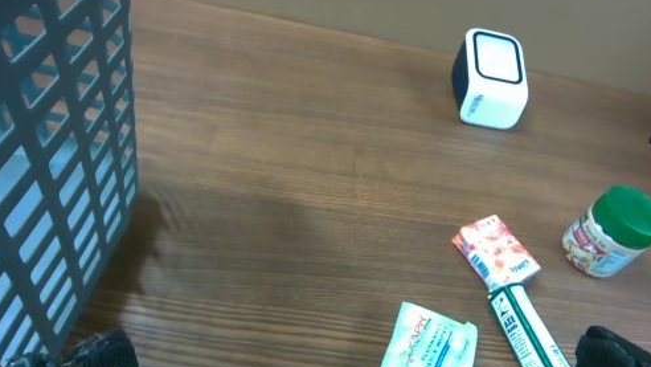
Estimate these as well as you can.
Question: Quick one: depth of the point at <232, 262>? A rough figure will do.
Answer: Approx. 15 inches

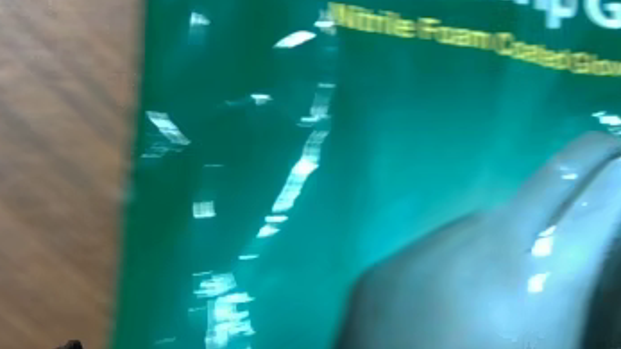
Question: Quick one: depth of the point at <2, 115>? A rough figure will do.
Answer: Approx. 5 inches

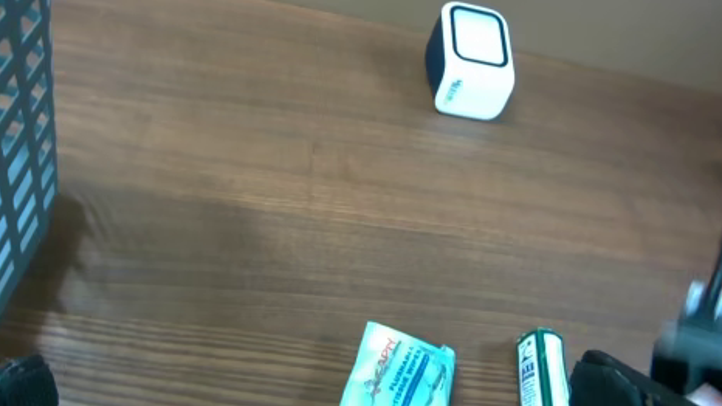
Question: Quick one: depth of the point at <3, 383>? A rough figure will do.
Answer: Approx. 3 inches

